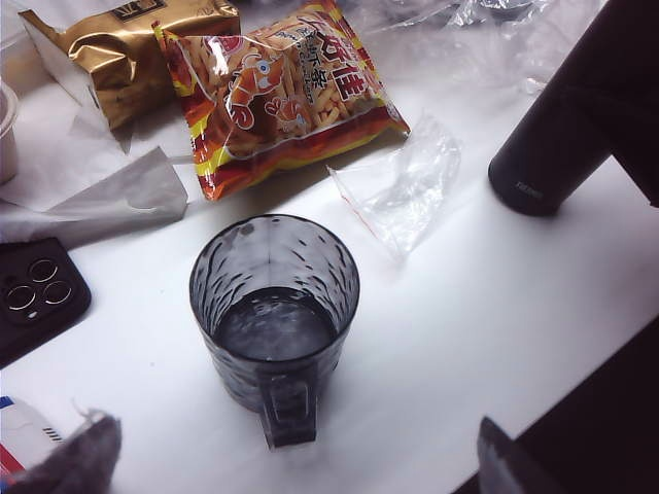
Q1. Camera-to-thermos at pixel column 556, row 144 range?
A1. 31.5 centimetres

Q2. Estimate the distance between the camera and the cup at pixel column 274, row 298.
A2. 29.6 centimetres

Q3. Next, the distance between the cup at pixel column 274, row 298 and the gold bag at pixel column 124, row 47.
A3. 21.4 centimetres

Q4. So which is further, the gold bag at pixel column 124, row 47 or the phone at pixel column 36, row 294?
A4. The gold bag

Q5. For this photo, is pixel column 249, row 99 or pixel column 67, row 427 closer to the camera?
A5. Pixel column 67, row 427

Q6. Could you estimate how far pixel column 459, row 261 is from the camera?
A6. 34.3 centimetres

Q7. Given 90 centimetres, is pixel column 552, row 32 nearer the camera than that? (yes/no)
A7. Yes

